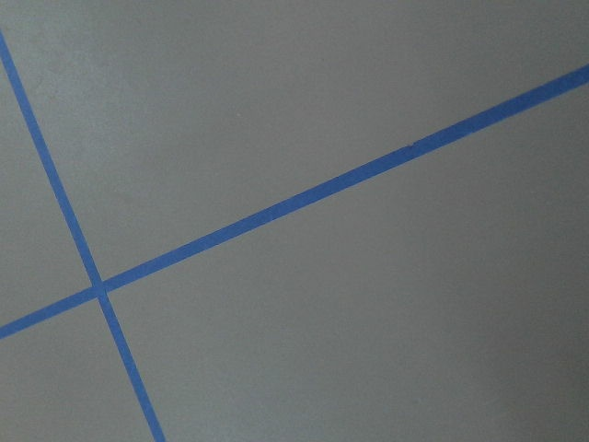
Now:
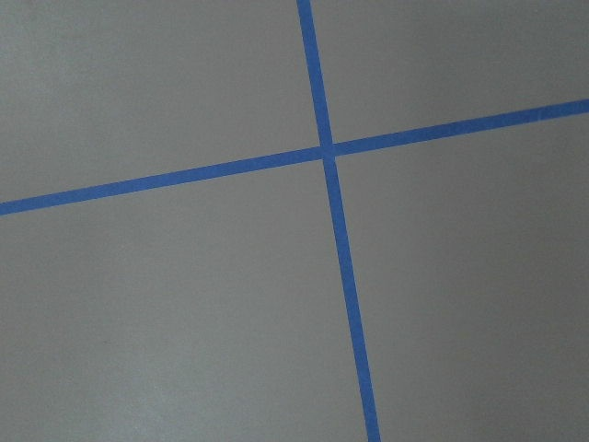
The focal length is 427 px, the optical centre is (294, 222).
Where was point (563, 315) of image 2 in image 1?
[361, 409]
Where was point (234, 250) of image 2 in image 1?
[56, 389]
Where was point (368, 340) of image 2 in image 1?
out of view
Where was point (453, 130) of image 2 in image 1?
[203, 244]
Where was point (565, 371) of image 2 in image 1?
out of view
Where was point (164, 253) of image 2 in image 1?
[7, 399]
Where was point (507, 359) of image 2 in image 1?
out of view
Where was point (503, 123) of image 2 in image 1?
[246, 228]
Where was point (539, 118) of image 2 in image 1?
[278, 215]
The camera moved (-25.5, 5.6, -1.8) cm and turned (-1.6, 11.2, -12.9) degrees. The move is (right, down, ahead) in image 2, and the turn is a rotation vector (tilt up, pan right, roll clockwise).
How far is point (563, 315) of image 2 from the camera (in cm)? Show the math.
Same point in image 1: (361, 409)
Lens distortion: small
Corrected for the turn = (361, 409) rotated by (1.6, -11.2, 12.9) degrees = (236, 395)
Parallax in x = 236 - 563 = -327 px
Pixels from centre = 236 - 294 = -58 px
Depth = (focal length * move right - pixels from centre * move ahead) / parallax = (427 * (-25.5) - (-58) * (-1.8)) / (-327) = (-10888.5 - 104.4) / (-327) = -10992.9 / (-327) = 33.6 cm
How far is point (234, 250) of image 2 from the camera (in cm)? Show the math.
Same point in image 1: (56, 389)
Lens distortion: small
Corrected for the turn = (56, 389) rotated by (1.6, -11.2, 12.9) degrees = (-102, 324)
Parallax in x = -102 - 234 = -336 px
Pixels from centre = -102 - 294 = -396 px
Depth = (focal length * move right - pixels from centre * move ahead) / parallax = (427 * (-25.5) - (-396) * (-1.8)) / (-336) = (-10888.5 - 712.8) / (-336) = -11601.3 / (-336) = 34.5 cm
